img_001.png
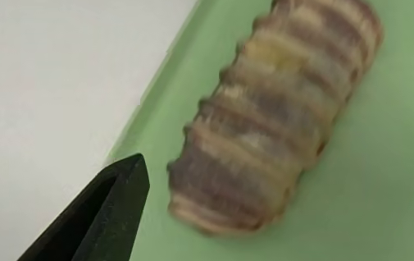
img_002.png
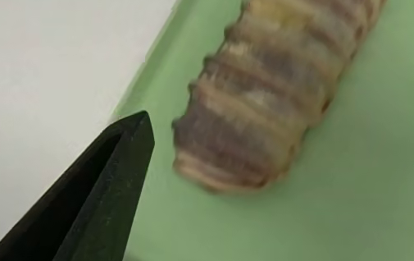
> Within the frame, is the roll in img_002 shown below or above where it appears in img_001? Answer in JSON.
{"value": "above"}
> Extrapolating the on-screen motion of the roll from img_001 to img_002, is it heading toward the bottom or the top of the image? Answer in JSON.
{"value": "the top"}
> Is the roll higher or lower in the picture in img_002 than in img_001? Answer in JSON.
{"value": "higher"}
